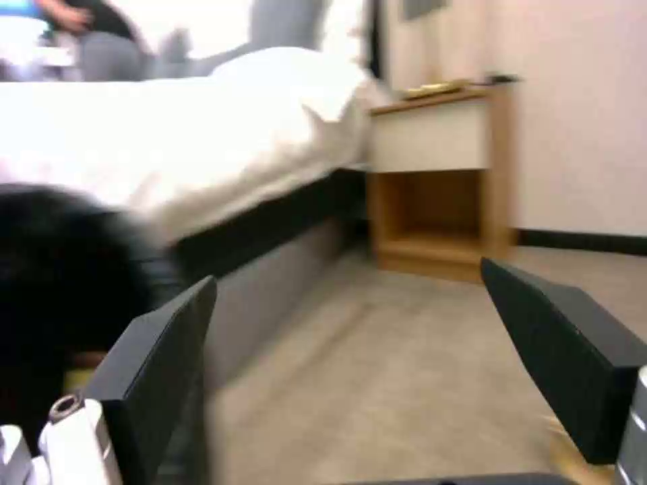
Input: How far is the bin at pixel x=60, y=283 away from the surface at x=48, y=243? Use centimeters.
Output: 2.6cm
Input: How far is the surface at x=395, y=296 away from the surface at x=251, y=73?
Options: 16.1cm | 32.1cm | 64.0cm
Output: 64.0cm
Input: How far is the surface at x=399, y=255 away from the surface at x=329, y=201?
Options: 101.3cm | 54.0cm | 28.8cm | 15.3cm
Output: 28.8cm
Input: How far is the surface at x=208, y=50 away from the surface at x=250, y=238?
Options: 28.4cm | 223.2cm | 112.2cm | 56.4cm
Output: 112.2cm
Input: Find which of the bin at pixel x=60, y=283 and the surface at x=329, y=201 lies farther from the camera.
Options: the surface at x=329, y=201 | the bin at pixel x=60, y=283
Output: the surface at x=329, y=201
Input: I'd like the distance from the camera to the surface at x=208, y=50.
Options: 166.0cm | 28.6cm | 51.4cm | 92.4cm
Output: 166.0cm
